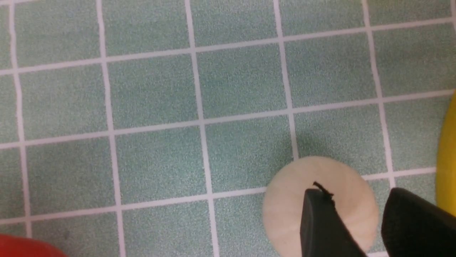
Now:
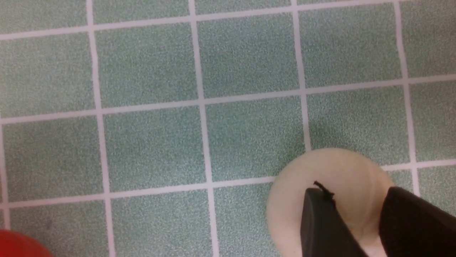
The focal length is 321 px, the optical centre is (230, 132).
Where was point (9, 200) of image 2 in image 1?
[31, 214]
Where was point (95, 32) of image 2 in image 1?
[108, 63]
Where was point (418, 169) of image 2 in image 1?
[395, 177]
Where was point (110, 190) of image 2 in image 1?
[121, 203]
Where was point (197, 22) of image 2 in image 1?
[196, 53]
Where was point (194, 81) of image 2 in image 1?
[195, 104]
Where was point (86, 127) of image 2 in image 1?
[100, 146]
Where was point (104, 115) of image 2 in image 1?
[115, 136]
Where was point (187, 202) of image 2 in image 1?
[190, 212]
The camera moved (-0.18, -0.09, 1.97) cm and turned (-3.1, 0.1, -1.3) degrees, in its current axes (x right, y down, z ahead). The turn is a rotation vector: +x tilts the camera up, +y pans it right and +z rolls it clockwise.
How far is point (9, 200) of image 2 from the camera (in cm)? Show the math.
Match in image 1: (31, 214)
Lens distortion: small
With the camera's turn undone = (31, 214) rotated by (3.1, -0.1, 1.3) degrees = (31, 191)
Disparity in x = 31 − 9 = 22 px
Pixels from centre = 31 − 230 = -199 px
Depth = (focal length × move right − pixels from centre × move ahead) ÷ disparity = (321 × (-0.18) − (-199) × 1.97) ÷ 22 = (-57.78 − (-392.03)) ÷ 22 = 334.25 ÷ 22 = 15.2 cm
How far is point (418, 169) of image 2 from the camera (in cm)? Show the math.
Match in image 1: (395, 177)
Lens distortion: small
With the camera's turn undone = (395, 177) rotated by (3.1, -0.1, 1.3) degrees = (392, 163)
Disparity in x = 392 − 418 = -26 px
Pixels from centre = 392 − 230 = 162 px
Depth = (focal length × move right − pixels from centre × move ahead) ÷ disparity = (321 × (-0.18) − 162 × 1.97) ÷ (-26) = (-57.78 − 319.14) ÷ (-26) = -376.92 ÷ (-26) = 14.5 cm
